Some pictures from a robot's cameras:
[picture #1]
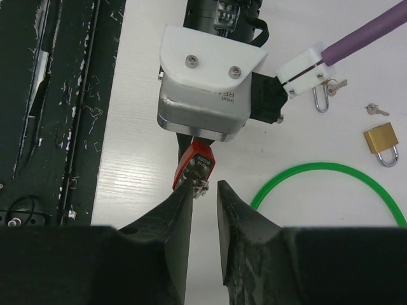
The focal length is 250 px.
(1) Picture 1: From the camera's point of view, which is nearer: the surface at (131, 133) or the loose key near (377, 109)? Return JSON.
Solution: {"value": "surface at (131, 133)"}
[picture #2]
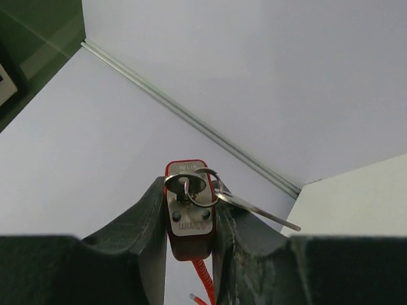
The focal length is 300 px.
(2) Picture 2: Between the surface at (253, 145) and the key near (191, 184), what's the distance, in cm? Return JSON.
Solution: {"value_cm": 89.9}
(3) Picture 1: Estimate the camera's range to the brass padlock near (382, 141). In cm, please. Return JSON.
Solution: {"value_cm": 40.8}
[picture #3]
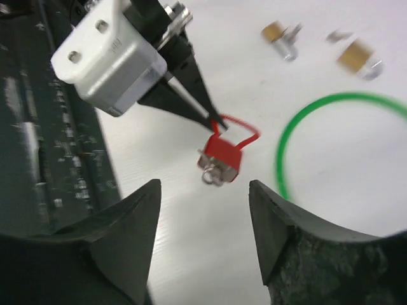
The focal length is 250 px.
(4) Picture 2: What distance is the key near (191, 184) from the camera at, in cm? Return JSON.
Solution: {"value_cm": 11.7}
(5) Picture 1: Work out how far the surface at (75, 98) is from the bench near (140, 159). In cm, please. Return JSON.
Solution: {"value_cm": 12.6}
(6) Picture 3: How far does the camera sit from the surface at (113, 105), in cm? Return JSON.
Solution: {"value_cm": 12.5}
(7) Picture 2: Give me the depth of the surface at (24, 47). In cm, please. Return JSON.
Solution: {"value_cm": 207.7}
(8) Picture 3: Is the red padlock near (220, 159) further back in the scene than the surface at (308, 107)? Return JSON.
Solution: {"value": false}
